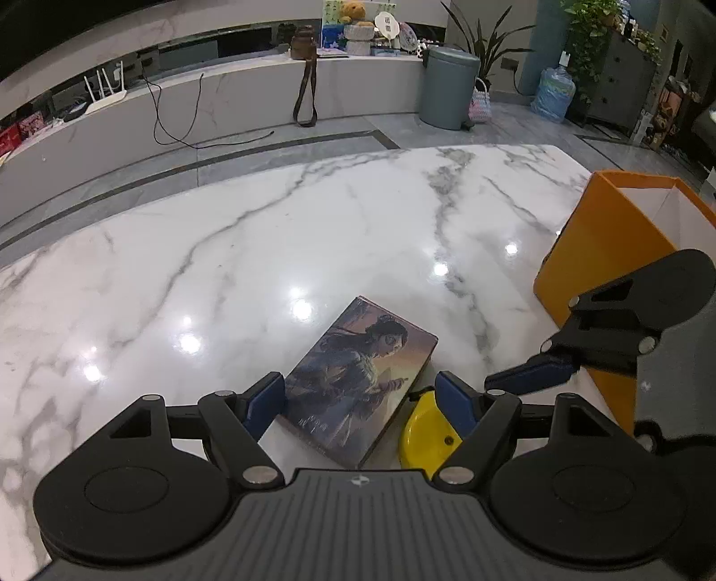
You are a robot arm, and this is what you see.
What's the straight distance from pixel x=222, y=311 over to the router at pixel x=105, y=98?
(a) 327.4cm
(b) 153.9cm
b
Compute the depth of the router at pixel x=105, y=98 in camera coordinates.
(a) 94.7cm
(b) 25.1cm
(c) 48.7cm
a
Is the separation between pixel x=114, y=248 and the camera under 10cm?
(a) Yes
(b) No
b
Tell me the distance between pixel x=114, y=248 and pixel x=165, y=182.
(a) 101.3cm
(b) 176.0cm
a
Which of these is closer to the viewer: pixel x=249, y=439 or pixel x=165, y=182?
(a) pixel x=165, y=182
(b) pixel x=249, y=439
b
Let me know the depth of pixel x=553, y=362.
(a) 25.5cm
(b) 47.5cm
(c) 13.7cm
(d) 88.5cm
c
